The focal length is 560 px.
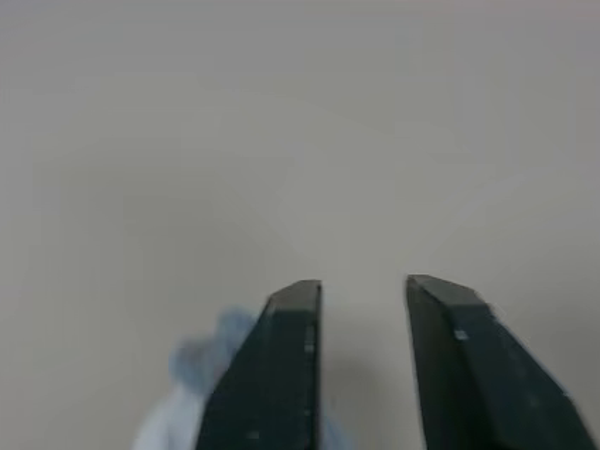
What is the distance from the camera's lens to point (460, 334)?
74 millimetres

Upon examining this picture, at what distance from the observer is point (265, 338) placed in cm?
7.4

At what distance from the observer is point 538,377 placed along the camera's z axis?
68mm

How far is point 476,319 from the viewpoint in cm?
7.7

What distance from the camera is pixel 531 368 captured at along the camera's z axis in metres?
0.069

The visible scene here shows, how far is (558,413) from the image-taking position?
0.212 feet

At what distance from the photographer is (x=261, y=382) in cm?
6.7
